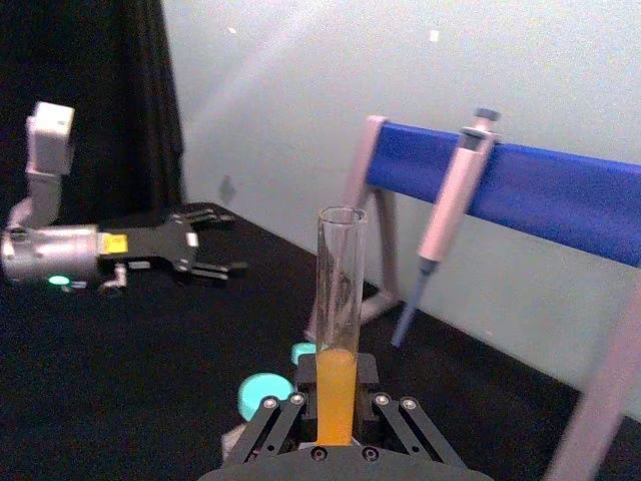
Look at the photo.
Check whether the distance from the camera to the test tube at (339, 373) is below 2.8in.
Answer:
No.
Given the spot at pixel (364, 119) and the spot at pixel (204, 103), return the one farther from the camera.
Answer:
The spot at pixel (204, 103).
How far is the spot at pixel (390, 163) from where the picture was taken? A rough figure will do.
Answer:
16in.
